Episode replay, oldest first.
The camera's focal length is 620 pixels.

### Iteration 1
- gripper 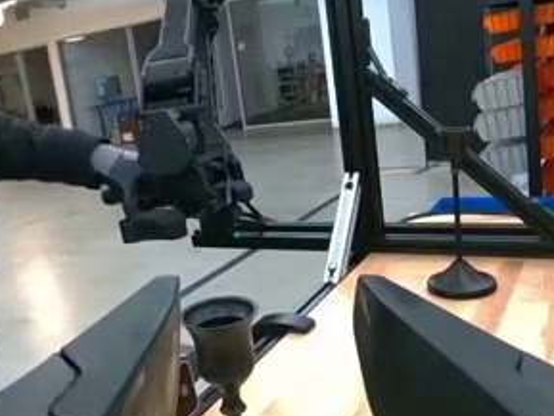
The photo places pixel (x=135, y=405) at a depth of 7 centimeters.

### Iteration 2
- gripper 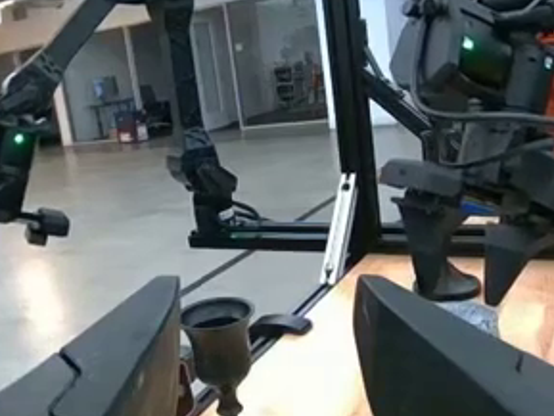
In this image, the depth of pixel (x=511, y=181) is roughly 49 centimeters.

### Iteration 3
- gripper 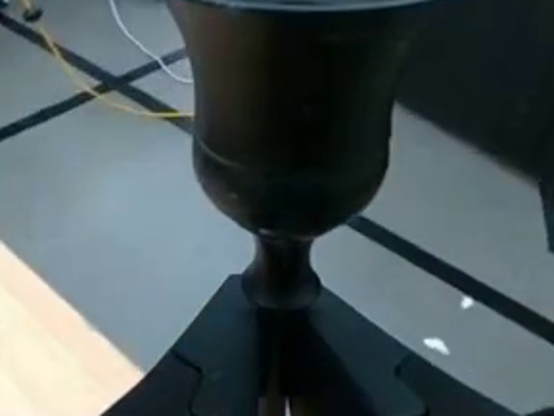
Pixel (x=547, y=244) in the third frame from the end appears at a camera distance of 74 centimeters.
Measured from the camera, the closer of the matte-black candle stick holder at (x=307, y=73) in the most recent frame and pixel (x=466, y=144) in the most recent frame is the matte-black candle stick holder at (x=307, y=73) in the most recent frame.

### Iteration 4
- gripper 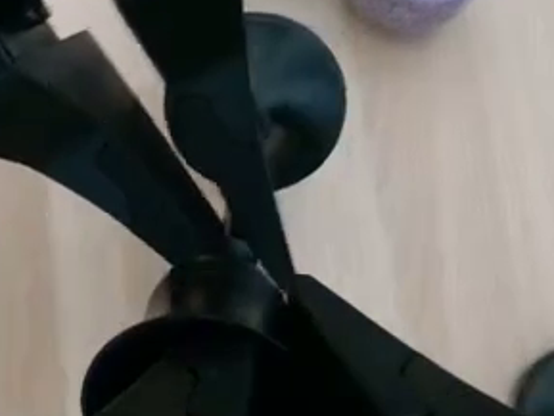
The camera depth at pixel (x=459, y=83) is 31 centimeters.
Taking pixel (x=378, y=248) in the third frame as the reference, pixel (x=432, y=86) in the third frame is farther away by 44 centimeters.
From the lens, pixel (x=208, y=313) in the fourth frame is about 8 centimeters away.
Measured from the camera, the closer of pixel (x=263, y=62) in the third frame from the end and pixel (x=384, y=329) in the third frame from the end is pixel (x=384, y=329) in the third frame from the end.
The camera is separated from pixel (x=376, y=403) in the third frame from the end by 10 centimeters.
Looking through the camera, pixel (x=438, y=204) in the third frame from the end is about 49 centimeters away.
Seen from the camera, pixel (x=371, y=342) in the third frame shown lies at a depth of 8 centimeters.
